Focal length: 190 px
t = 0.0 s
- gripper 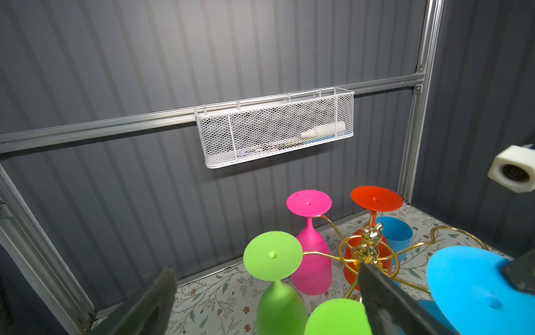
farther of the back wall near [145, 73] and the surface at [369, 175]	surface at [369, 175]
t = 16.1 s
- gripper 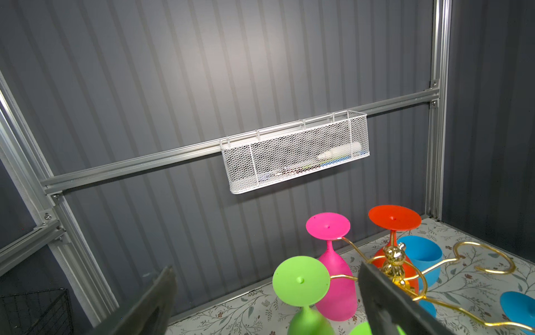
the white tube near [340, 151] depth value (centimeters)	50
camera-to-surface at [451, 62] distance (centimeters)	62
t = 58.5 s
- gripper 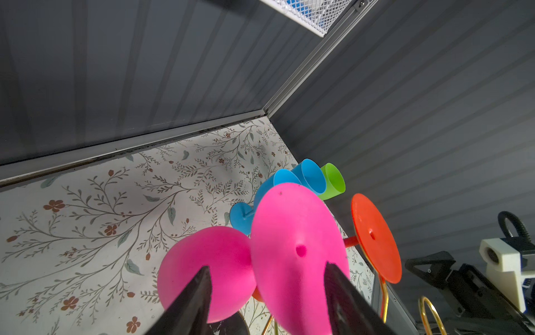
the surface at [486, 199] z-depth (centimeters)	52
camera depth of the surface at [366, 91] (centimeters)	59
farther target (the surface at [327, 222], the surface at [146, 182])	surface at [146, 182]
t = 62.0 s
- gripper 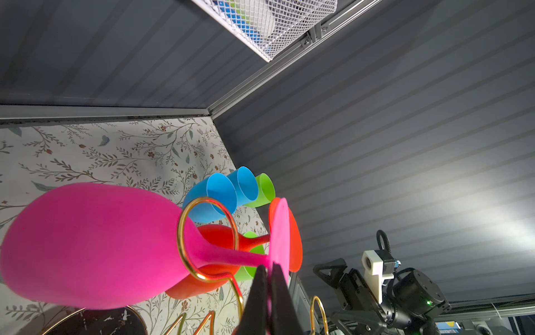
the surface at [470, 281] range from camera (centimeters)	64
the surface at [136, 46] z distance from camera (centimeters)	31
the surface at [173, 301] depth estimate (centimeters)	37
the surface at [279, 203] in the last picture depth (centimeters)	12
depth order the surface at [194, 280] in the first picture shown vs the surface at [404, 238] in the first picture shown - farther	surface at [194, 280] in the first picture shown
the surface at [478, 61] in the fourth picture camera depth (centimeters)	51
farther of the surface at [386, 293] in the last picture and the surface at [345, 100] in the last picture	surface at [345, 100] in the last picture
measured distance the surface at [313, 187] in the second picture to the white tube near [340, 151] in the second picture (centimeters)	18
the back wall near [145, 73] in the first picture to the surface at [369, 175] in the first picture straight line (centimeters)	79
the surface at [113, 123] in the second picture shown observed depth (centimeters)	47
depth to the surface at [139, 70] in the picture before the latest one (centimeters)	28
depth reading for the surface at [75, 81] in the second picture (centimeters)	43
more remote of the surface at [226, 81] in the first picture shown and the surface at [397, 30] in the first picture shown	surface at [397, 30] in the first picture shown
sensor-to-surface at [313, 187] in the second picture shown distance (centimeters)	65
